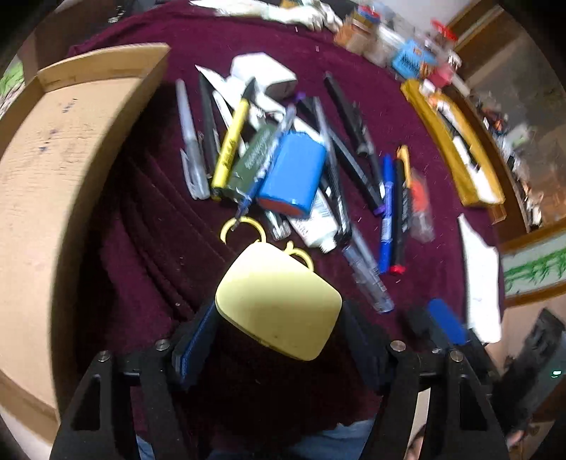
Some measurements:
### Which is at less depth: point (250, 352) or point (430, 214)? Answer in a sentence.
That would be point (250, 352).

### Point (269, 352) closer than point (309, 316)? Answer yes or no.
no

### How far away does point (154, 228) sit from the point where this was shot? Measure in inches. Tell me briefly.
Approximately 4.7 inches.

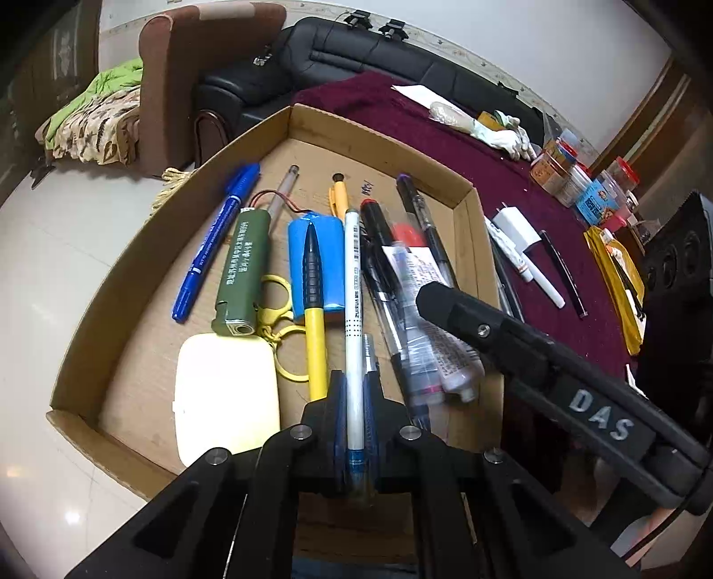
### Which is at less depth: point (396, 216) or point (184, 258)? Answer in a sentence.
That would be point (184, 258).

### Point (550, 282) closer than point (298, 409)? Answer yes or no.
no

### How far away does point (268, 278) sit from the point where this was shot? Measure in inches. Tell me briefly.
Approximately 5.9 inches.

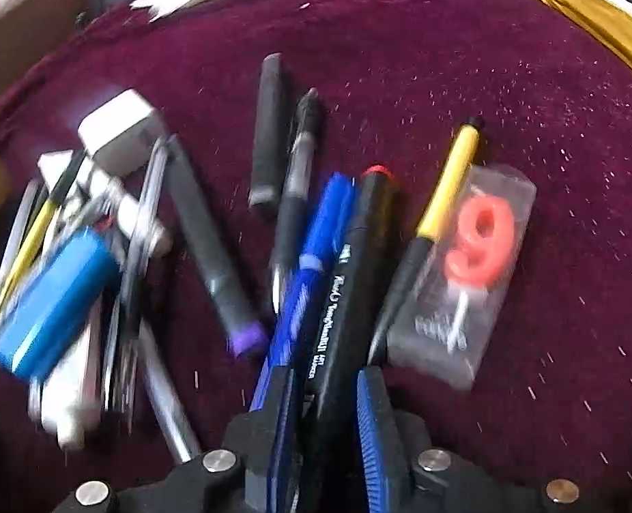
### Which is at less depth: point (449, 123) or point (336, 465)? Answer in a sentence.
That would be point (336, 465).

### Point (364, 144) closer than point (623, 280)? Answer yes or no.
no

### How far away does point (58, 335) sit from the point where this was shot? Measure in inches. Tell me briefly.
Approximately 5.6 inches.

